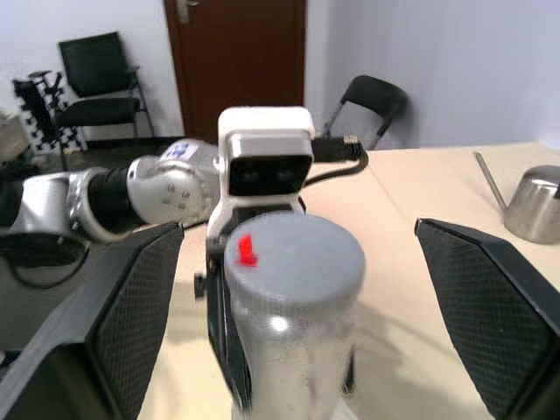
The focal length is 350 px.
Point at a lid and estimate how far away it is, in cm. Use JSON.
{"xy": [290, 262], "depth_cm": 9.3}
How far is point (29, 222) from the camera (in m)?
0.264
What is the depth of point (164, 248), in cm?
8.8
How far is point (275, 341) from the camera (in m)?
0.092
